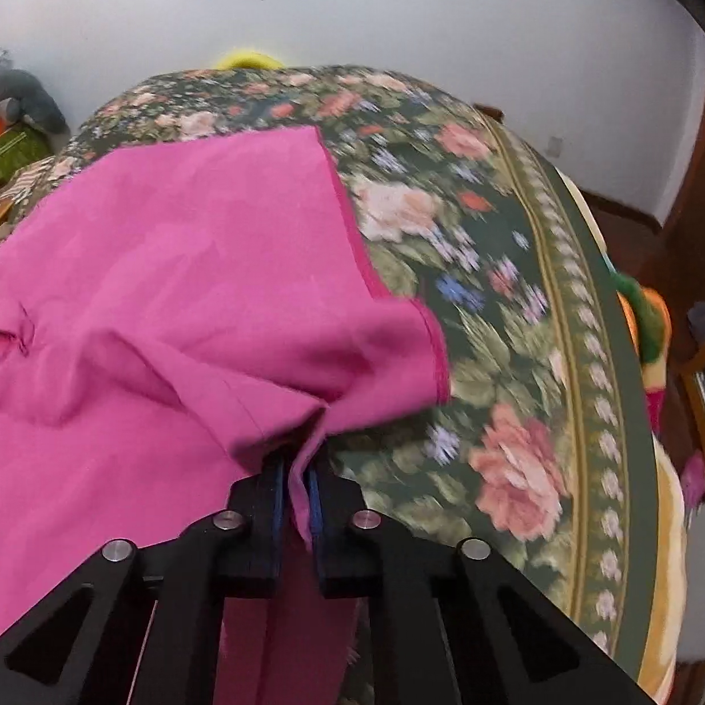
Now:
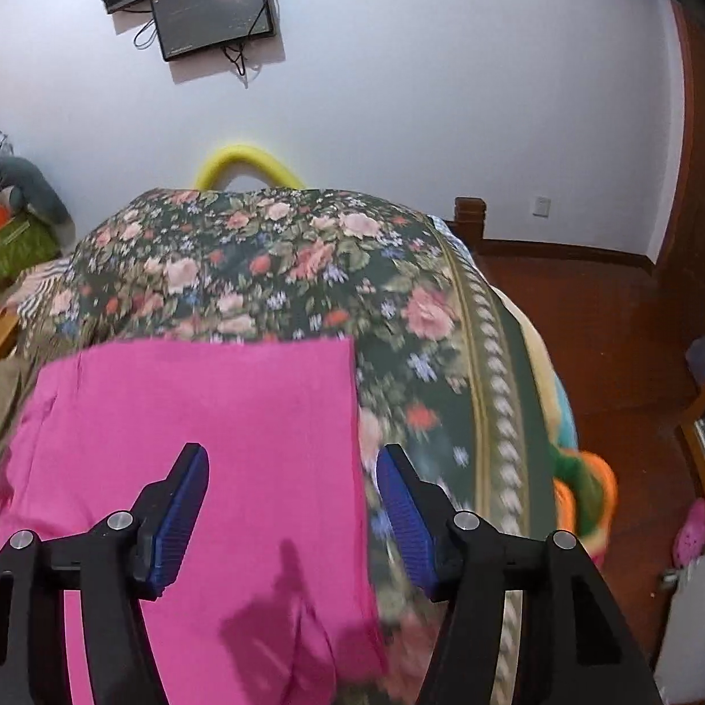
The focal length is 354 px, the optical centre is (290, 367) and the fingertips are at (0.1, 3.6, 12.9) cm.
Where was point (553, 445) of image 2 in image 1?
[609, 265]
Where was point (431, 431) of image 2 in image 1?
[487, 213]
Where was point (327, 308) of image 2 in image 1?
[360, 124]
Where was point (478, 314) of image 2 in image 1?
[514, 148]
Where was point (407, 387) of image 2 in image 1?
[454, 181]
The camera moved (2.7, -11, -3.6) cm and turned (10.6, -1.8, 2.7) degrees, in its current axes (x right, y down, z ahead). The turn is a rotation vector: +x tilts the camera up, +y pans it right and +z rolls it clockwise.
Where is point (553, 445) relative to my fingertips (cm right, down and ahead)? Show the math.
In image 1: (609, 265)
Lens distortion: too large to triangulate
Depth by eye ≈ 20.3 cm
Right of the camera ≈ 19.4 cm
Down from the camera ≈ 5.7 cm
From the fingertips = (right, down, depth) − fingertips = (19.4, 5.7, 20.3) − (0.1, 3.6, 12.9) = (19.3, 2.1, 7.4) cm
Would closing now pinch that exact spot? no
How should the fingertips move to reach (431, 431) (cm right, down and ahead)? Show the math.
In image 1: (487, 213)
Lens distortion: too large to triangulate
Depth by eye ≈ 23.0 cm
Right of the camera ≈ 9.8 cm
Down from the camera ≈ 4.5 cm
From the fingertips = (right, down, depth) − fingertips = (9.8, 4.5, 23.0) − (0.1, 3.6, 12.9) = (9.7, 0.9, 10.1) cm
Would closing now pinch that exact spot? no
